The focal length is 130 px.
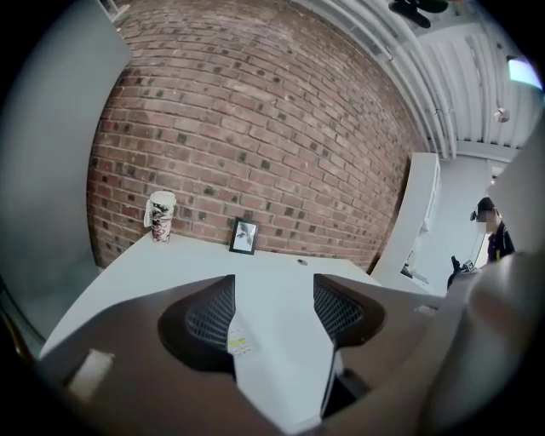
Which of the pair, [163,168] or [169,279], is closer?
[169,279]

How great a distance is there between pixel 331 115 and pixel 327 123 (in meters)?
0.06

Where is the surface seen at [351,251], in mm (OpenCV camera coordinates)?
(609, 277, 909)

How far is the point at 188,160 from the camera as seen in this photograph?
0.43 meters

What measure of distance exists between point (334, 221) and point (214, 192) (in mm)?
680

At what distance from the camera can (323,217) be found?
0.71m

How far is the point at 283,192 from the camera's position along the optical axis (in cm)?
59.4

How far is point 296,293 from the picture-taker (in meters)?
0.41

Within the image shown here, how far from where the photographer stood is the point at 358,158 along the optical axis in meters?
0.68

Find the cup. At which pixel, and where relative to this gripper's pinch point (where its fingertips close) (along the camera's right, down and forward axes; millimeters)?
(160, 216), offset (-393, -53, 246)

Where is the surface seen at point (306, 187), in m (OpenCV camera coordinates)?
(0.165, -0.144, 0.624)

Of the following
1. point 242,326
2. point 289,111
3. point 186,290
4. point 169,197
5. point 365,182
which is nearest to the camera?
point 186,290

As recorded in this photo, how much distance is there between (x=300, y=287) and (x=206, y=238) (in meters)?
0.45

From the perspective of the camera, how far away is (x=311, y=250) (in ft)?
2.49

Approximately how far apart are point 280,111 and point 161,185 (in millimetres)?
594

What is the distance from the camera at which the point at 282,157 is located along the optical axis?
1.785 feet

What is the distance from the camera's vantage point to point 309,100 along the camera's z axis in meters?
0.49

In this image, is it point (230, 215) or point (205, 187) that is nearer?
point (205, 187)
